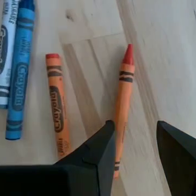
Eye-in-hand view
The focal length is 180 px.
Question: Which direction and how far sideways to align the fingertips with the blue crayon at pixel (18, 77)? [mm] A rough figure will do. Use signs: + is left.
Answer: 71

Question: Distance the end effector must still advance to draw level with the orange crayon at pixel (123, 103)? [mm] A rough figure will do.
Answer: 14

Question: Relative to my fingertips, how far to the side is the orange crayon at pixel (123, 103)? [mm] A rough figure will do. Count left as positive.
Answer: 10

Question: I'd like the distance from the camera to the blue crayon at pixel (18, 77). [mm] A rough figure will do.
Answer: 102

